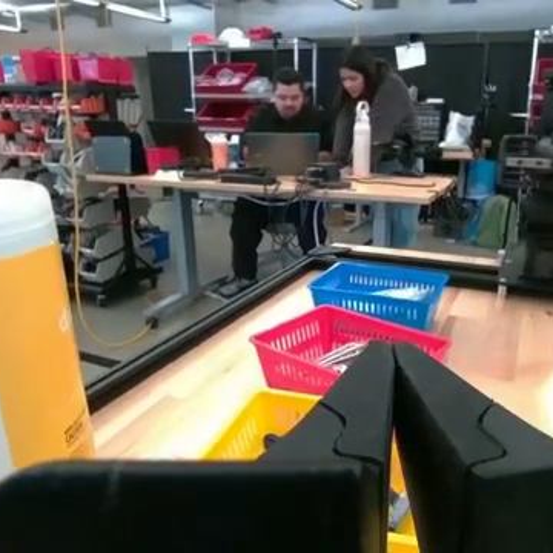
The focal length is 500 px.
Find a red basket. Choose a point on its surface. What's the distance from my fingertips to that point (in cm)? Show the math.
Where the fingertips would meet: pixel (394, 369), depth ≈ 11.0 cm
Red basket: pixel (240, 68), depth ≈ 443.5 cm
Forward = object depth − fingertip depth = 443.5 − 11.0 = 432.5 cm
Right of the fingertips ≈ -97.6 cm
Down from the fingertips ≈ -193.2 cm
Distance = √(forward² + right² + down²) = √(432.5² + (-97.6)² + (-193.2)²) = 483.6 cm
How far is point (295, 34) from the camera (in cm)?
441.0
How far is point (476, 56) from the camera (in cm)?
396.1
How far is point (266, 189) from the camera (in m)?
2.35
